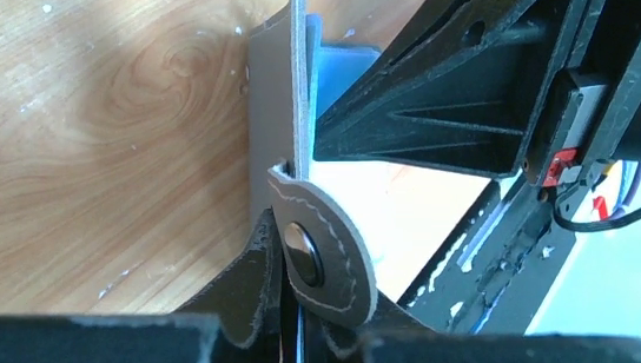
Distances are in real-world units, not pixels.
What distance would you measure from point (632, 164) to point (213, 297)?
531mm

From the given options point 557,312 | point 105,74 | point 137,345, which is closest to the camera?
point 137,345

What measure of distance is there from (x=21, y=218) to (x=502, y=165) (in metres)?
0.166

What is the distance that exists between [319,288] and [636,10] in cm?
11.9

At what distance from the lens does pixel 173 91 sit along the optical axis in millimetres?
176

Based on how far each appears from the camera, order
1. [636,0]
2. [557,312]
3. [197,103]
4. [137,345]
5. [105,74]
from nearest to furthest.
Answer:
[137,345]
[636,0]
[105,74]
[197,103]
[557,312]

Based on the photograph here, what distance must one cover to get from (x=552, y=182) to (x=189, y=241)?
13.6 centimetres

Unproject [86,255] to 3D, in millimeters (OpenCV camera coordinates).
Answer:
(-76, 24, 163)

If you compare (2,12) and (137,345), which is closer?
(137,345)

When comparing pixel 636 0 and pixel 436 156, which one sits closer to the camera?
pixel 636 0

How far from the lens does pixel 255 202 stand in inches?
7.93

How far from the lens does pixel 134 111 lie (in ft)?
0.551

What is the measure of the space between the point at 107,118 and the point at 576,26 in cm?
14.6

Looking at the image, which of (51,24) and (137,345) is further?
(51,24)

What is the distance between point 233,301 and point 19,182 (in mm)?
100

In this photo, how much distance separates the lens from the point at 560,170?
0.185 metres

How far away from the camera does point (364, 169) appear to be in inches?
9.77

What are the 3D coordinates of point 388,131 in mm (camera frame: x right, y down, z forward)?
(26, -19, 196)

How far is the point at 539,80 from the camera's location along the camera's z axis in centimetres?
16.4

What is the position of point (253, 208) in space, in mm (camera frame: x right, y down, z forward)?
(-27, 10, 202)

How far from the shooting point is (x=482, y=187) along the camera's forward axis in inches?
12.77

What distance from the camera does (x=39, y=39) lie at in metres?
0.145

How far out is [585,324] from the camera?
18.34 inches
